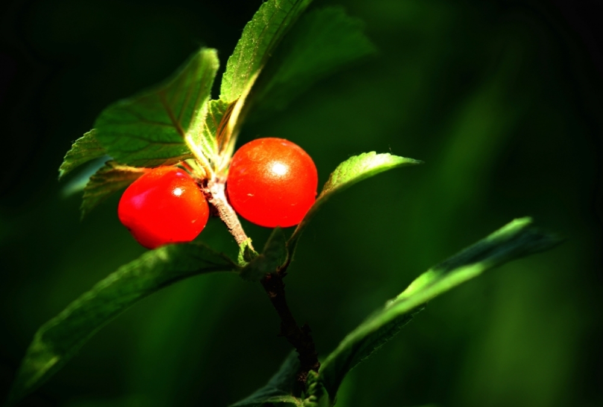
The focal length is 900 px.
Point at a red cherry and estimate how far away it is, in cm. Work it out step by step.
Location: (164, 207)
Endpoints: (117, 211), (206, 205)
Size in the image = √((206 - 117)² + (211 - 205)²) = 89 px
Actual size ≈ 1.1 cm
Distance = focal length × actual size / size in the image = 900 × 1.1 / 89 = 11.1 cm
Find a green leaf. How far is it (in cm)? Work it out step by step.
Location: (427, 290)
Endpoints: (319, 371), (530, 225)
Size in the image = √((530 - 319)² + (371 - 225)²) = 257 px
Actual size ≈ 3.0 cm
Distance = focal length × actual size / size in the image = 900 × 3.0 / 257 = 10.5 cm
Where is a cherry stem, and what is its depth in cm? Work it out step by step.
Location: (271, 289)
Endpoints: (211, 182), (315, 370)
Size in the image = √((315 - 211)² + (370 - 182)²) = 215 px
Actual size ≈ 2.7 cm
Distance = focal length × actual size / size in the image = 900 × 2.7 / 215 = 11.3 cm
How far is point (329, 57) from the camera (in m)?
0.12
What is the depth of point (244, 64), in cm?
11.4
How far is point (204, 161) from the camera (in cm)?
11.8
